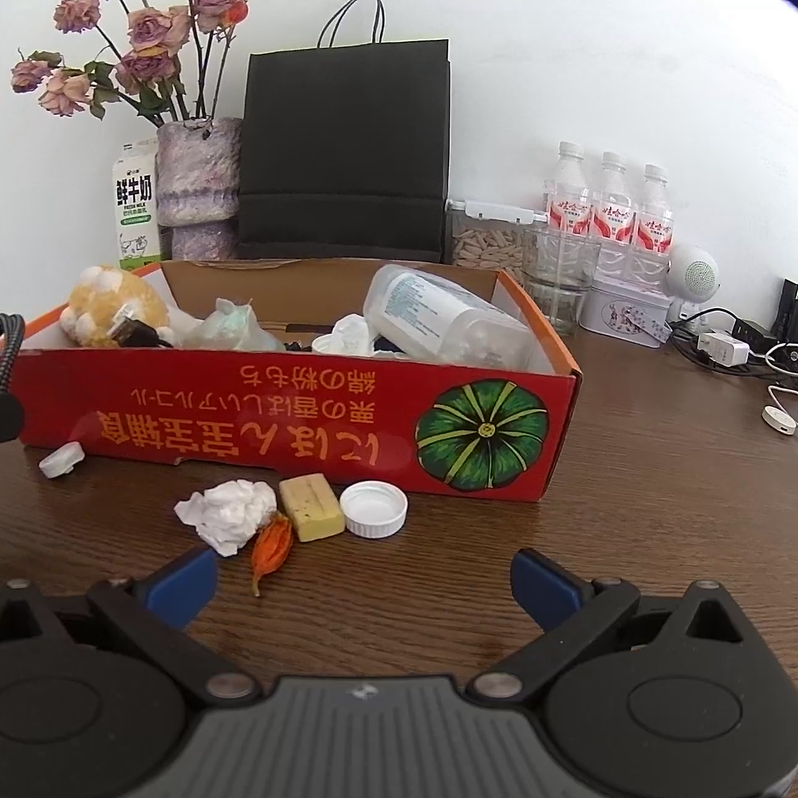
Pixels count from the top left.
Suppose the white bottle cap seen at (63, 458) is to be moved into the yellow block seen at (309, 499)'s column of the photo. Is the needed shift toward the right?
yes
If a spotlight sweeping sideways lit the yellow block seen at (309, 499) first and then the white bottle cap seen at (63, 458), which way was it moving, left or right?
left
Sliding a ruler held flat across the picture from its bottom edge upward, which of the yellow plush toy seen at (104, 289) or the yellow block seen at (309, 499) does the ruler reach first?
the yellow block
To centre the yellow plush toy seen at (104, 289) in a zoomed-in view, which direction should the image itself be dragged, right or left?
right
